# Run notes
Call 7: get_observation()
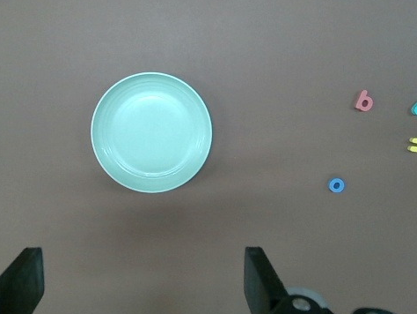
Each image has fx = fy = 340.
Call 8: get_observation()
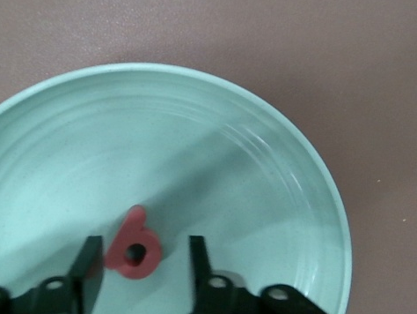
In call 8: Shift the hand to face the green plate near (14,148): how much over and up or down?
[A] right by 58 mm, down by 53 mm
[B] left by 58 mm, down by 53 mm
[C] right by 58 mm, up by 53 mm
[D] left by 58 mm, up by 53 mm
[D]
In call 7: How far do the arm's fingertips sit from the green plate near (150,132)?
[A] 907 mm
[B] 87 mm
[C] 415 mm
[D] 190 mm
[C]
